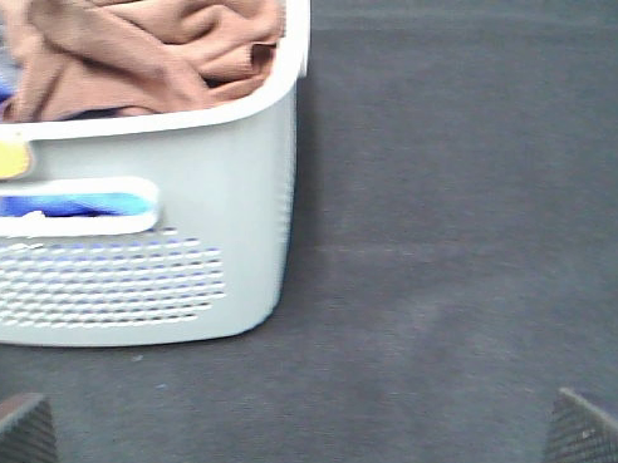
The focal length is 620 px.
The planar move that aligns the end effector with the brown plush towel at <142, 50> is 10.9 centimetres to the left and 6.3 centimetres up.
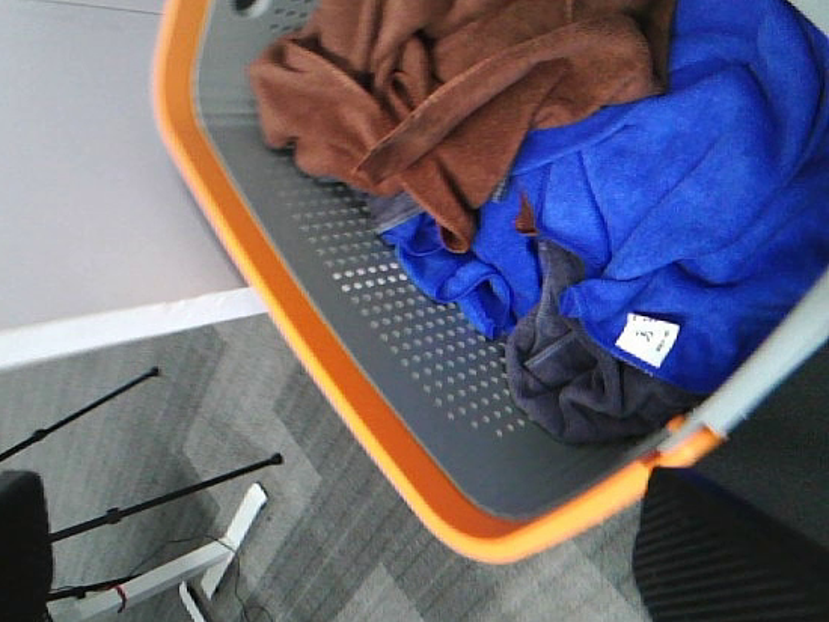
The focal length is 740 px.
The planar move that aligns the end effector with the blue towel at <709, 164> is 17.3 centimetres to the right and 1.9 centimetres up.
